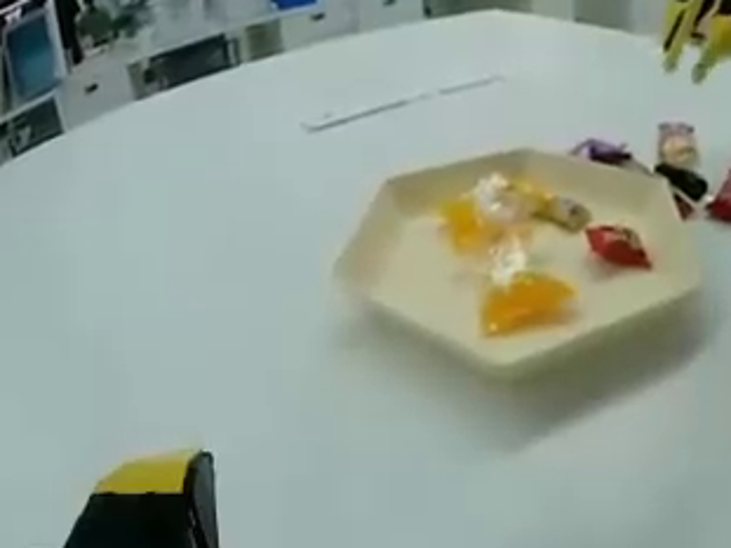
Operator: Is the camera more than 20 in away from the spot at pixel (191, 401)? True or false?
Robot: false
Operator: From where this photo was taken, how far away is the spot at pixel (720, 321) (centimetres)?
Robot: Depth: 22.6 cm.
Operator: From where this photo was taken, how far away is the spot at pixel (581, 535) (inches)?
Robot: The depth is 6.4 in.
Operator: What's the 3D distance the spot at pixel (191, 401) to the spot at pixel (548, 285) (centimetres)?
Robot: Just about 20.9 cm.
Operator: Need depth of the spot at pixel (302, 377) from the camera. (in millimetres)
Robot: Around 265 mm.
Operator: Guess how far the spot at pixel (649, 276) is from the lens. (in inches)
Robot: Estimated at 10.3 in.
